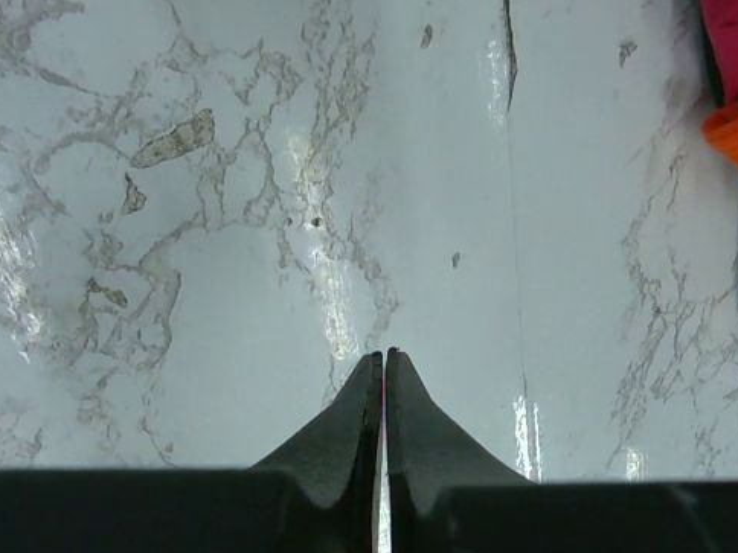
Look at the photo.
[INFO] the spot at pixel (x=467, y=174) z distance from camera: 21.5 centimetres.
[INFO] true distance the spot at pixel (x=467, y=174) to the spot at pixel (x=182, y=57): 10.2 centimetres.
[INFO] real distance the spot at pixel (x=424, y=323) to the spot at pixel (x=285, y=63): 10.5 centimetres.
